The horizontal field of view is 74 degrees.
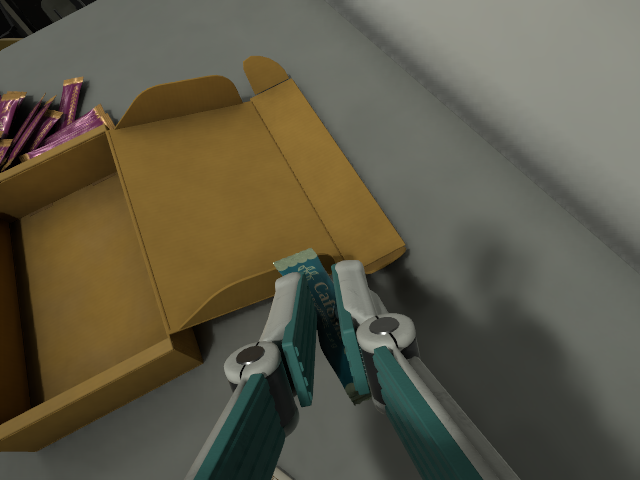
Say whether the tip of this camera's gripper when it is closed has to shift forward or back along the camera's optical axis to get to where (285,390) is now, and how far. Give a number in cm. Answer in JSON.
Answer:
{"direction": "back", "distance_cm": 4.5}

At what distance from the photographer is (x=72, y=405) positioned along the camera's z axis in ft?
0.817

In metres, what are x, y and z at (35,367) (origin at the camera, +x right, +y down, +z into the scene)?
(-0.206, 0.092, 0.306)

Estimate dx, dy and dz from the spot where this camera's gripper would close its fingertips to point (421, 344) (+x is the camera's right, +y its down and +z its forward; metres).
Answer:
(0.063, 0.039, 0.101)

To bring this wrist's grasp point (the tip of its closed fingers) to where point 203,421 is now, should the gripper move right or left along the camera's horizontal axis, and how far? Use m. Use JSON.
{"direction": "left", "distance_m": 0.077}

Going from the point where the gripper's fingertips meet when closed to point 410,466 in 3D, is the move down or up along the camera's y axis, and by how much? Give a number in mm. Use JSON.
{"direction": "down", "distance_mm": 101}

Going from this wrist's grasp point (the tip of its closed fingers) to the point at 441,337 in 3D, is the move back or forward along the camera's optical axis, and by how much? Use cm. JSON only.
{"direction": "forward", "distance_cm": 10.1}

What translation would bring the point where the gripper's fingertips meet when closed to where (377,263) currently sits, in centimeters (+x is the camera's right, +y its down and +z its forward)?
(3.6, -1.3, 10.9)

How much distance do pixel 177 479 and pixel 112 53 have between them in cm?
42.9

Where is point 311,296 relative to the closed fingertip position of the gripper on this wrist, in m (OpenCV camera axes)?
(-0.006, -0.003, 0.014)

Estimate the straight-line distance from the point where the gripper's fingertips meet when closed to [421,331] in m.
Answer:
0.127

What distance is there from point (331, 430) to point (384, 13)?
353mm

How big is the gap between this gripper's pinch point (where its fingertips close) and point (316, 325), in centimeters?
1.3

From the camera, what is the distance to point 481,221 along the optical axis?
303mm

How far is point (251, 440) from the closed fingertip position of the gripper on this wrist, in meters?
0.072

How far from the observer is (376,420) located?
25.6cm

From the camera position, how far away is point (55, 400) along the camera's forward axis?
0.809ft

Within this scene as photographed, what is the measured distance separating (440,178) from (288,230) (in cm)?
12.3

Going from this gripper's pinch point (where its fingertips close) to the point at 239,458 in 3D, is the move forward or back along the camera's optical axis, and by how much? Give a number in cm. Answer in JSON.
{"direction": "back", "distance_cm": 7.2}

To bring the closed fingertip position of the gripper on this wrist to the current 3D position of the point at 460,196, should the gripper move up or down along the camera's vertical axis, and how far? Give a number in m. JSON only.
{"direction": "up", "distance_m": 0.060}
